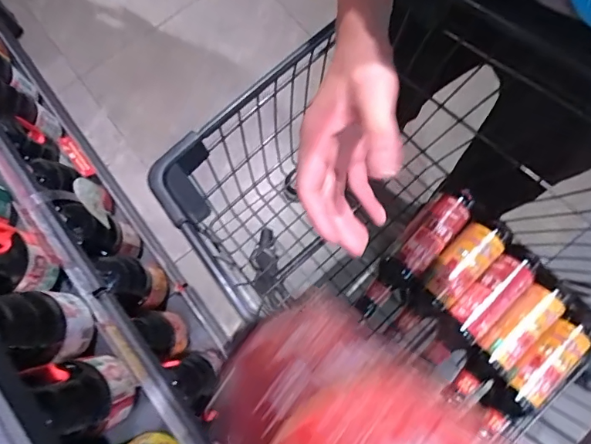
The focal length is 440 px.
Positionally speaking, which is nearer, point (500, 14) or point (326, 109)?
point (326, 109)

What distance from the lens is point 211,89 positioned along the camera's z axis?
1.290 meters

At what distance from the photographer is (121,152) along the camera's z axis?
123.5 centimetres

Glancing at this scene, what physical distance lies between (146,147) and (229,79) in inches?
12.32

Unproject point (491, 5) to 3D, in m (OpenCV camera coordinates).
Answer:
(0.186, -0.206, 0.422)

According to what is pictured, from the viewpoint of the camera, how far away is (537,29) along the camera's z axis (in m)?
0.417

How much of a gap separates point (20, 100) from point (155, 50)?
487 millimetres

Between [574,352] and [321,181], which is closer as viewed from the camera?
[321,181]

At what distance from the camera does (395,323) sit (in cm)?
67.9

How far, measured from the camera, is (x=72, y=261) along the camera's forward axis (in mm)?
680

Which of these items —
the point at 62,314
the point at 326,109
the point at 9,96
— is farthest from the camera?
the point at 9,96

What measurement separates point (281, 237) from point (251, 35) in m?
0.854

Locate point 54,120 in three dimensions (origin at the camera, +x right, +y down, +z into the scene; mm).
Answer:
(-570, -241, 1049)

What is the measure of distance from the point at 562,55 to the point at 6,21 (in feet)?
4.731

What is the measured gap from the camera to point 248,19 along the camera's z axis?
132.9 centimetres

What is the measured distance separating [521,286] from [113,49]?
123.7 cm

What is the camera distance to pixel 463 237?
2.227ft

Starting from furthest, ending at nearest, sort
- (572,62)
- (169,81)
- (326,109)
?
(169,81), (572,62), (326,109)

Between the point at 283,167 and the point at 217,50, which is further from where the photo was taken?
the point at 217,50

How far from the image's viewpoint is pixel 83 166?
3.338ft

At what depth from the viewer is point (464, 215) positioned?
26.74 inches

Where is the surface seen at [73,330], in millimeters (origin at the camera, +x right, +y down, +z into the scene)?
(-285, 139, 569)

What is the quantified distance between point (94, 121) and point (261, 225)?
0.809 metres
